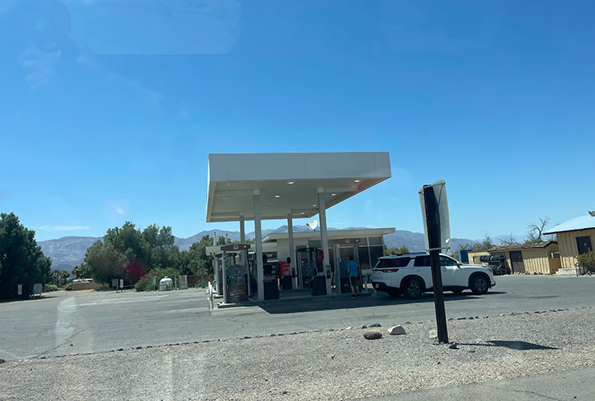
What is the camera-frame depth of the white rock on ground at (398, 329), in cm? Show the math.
Edge pixels: (387, 331), (405, 330)
Real size across the line of sight ≈ 34.6 cm
Size in pixels = √((405 - 387)² + (331 - 330)²) = 18 px
Focal length ≈ 430 px
Distance from the camera = focal length × real size / size in pixels = 430 × 34.6 / 18 = 826.6 cm
